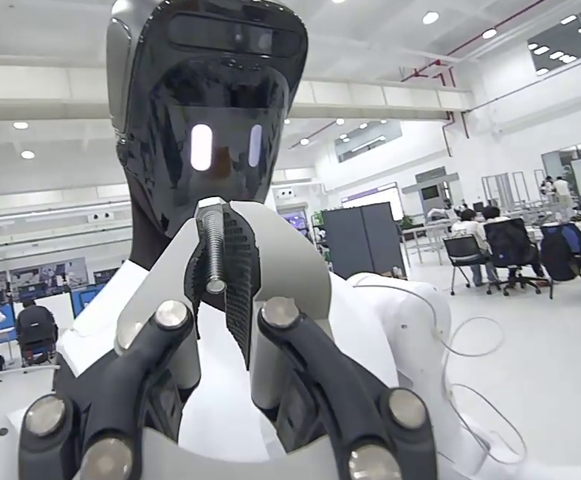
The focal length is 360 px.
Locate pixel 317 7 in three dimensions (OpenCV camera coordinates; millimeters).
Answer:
(343, -3263, 4847)

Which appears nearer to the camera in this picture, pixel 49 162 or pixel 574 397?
pixel 574 397

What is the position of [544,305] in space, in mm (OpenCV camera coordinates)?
(2291, 594, 3428)

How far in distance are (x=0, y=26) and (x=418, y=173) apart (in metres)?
6.72

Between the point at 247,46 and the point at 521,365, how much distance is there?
294.1 cm

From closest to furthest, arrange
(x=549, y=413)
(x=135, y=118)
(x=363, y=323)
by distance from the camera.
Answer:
(x=135, y=118), (x=363, y=323), (x=549, y=413)

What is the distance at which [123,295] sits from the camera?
0.974 feet

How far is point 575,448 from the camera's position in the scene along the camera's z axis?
1.70 m

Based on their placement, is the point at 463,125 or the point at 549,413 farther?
the point at 463,125

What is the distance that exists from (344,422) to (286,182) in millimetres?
6404

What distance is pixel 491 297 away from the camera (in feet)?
12.81

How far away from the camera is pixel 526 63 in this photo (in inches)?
257.33

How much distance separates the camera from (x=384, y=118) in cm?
703.2

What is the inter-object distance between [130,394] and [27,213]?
6.96 meters

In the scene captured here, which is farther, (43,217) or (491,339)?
(43,217)

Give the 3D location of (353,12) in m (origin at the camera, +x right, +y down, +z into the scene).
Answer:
(0.889, -3.343, 5.115)

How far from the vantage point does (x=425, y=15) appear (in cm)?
560.9

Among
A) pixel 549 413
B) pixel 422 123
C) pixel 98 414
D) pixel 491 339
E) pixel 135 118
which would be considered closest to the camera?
pixel 98 414

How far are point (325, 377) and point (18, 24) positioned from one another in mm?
5338

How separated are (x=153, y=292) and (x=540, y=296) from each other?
432.3cm

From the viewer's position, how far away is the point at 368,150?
694.1 cm

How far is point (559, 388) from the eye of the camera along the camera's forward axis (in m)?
2.18

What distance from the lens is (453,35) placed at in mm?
6384
